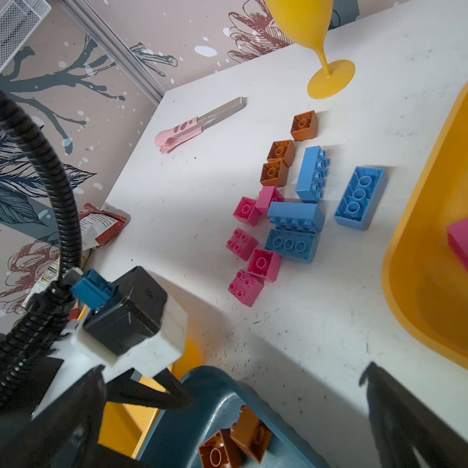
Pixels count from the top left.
**Is the blue brick near x=363, y=192's pixel column index in the image higher than the brown-orange studded plastic brick near x=218, y=451's?
A) no B) yes**
B) yes

**Taking x to grow rightward, would the offset dx = x_object - x_centre for the blue brick near x=363, y=192 be negative or positive?
A) negative B) positive**
B) positive

**Scanning the photo bottom row first and moving up, which gets encountered later, the blue brick near x=363, y=192 or the brown-orange studded plastic brick near x=218, y=451?
A) the blue brick B) the brown-orange studded plastic brick**
A) the blue brick

**If you cropped rows off the top of the photo one at a time, which of the blue brick near x=363, y=192 or the brown-orange studded plastic brick near x=218, y=451 would disappear first?
A) the blue brick B) the brown-orange studded plastic brick**
A) the blue brick

